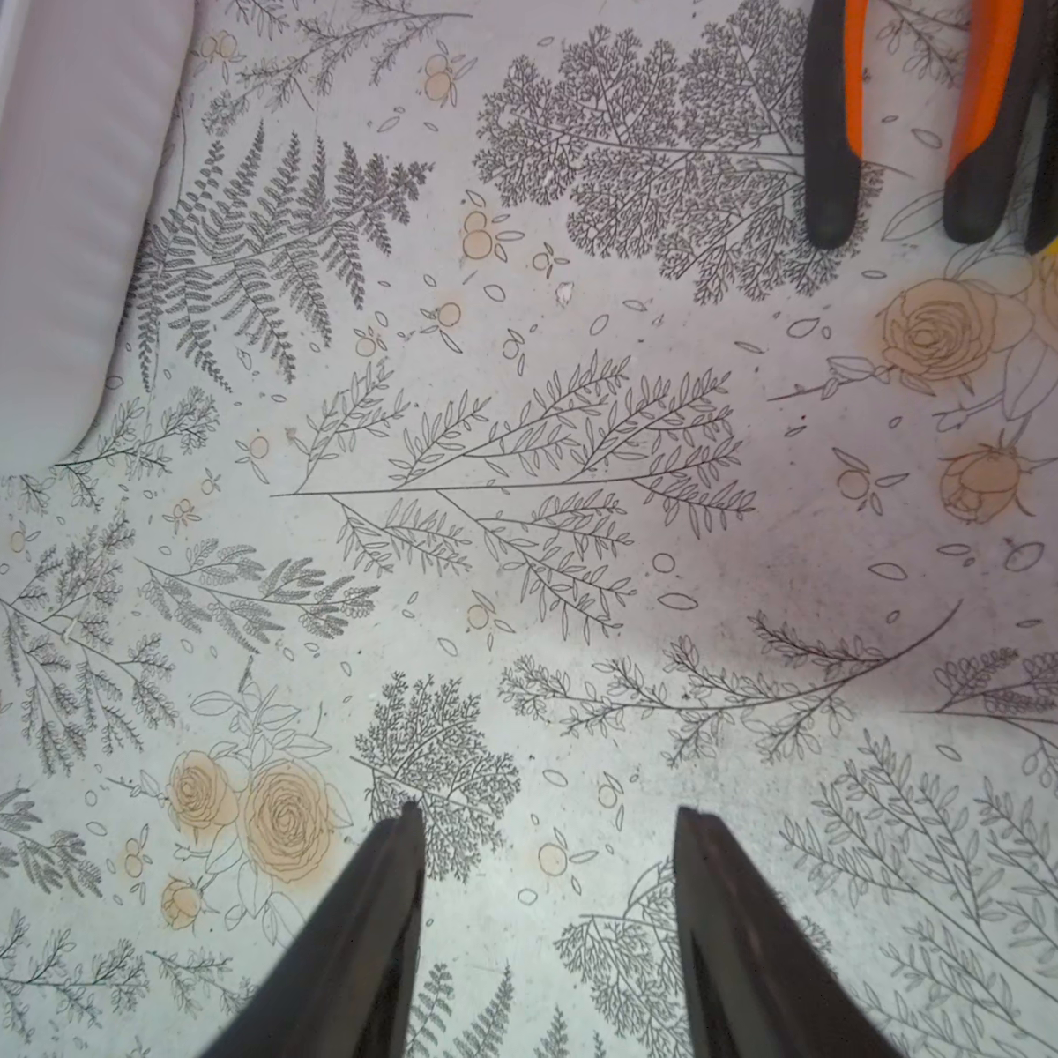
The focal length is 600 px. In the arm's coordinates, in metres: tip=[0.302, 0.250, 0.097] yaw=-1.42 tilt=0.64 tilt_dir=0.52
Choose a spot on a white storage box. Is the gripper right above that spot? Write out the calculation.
White storage box: at (86, 60)
Spot straight below the gripper: (619, 740)
Gap right in the image: about -0.174 m
Gap up in the image: about 0.208 m
Image right, in the arm's axes = (cos(yaw), sin(yaw)) = (cos(-1.42), sin(-1.42)) = (0.150, -0.989)
Image up, in the arm's axes = (-sin(yaw), cos(yaw)) = (0.989, 0.150)
Move = gap right * image right + gap up * image up = -0.174 * (0.150, -0.989) + 0.208 * (0.989, 0.150) = (0.180, 0.203) m
Goal = tip + move = (0.302, 0.250) + (0.180, 0.203) = (0.482, 0.453) m
Distance to move = sqrt(0.180^2 + 0.203^2) = 0.271 m
Lined up (within 0.02 m)? 0.271 >= 0.02, so no
